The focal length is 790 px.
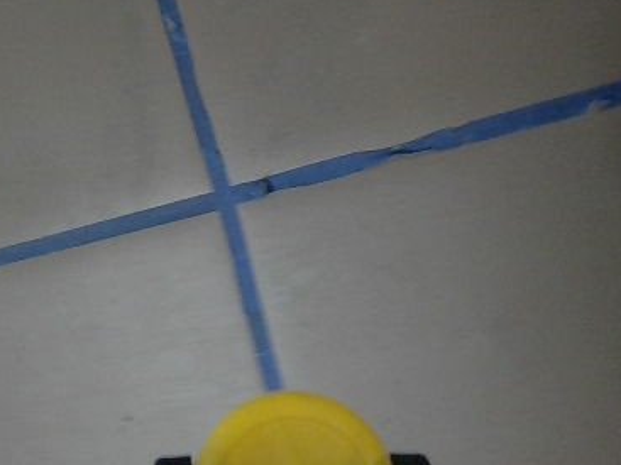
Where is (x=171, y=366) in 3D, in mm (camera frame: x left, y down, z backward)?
(78, 75, -435)

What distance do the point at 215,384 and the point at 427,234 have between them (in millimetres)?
144

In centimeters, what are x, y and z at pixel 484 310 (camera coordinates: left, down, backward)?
(-8.2, 3.7, -38.3)

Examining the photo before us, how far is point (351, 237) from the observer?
393 millimetres

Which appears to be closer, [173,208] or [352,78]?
[352,78]

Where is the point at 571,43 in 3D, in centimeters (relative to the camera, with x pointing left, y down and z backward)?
(-11.1, -8.1, -34.9)

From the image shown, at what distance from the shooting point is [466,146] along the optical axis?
0.37 metres

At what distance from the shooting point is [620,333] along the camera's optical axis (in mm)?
369

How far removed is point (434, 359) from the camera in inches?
15.52

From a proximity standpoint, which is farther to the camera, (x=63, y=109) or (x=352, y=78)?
(x=63, y=109)

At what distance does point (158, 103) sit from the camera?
0.40m

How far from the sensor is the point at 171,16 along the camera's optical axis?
392 mm

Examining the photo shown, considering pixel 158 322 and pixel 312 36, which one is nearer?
pixel 312 36

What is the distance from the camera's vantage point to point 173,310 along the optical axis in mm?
428

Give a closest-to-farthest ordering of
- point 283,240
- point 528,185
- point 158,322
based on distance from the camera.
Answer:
point 528,185
point 283,240
point 158,322

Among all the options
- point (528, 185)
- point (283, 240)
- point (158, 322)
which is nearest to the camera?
point (528, 185)

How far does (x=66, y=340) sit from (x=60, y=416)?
1.98 inches

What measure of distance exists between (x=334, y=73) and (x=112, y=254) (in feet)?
0.52

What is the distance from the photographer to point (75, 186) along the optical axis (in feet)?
1.40

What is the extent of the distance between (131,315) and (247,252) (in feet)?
0.27

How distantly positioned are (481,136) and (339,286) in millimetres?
101

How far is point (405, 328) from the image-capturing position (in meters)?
0.40

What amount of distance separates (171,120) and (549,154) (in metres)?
0.18
